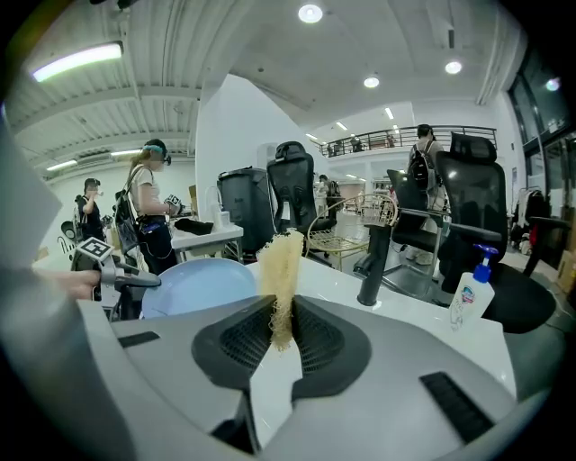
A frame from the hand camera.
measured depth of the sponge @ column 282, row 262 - 0.11 m
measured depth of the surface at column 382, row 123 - 3.98 m
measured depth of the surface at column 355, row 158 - 5.03 m
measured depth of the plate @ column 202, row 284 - 0.29 m
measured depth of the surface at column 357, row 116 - 4.42 m
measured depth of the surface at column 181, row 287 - 0.26 m
